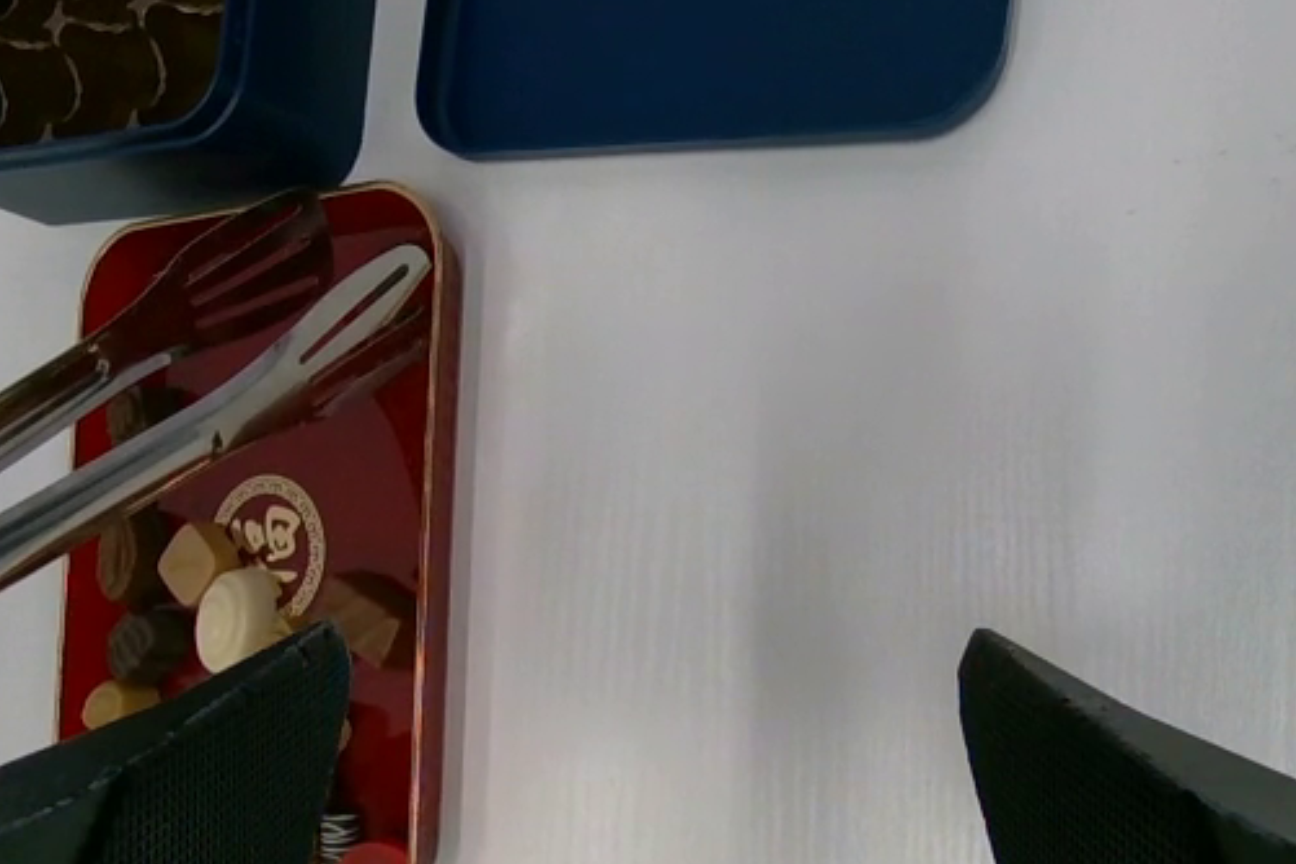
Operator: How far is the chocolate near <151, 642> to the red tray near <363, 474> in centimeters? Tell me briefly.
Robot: The distance is about 10.1 centimetres.
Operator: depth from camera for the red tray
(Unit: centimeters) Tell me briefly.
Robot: 33.7 centimetres.
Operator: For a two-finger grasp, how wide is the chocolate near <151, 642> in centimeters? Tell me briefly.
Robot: I'd put it at 2.8 centimetres.
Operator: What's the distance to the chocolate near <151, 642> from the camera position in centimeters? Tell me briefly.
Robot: I'd estimate 35.4 centimetres.
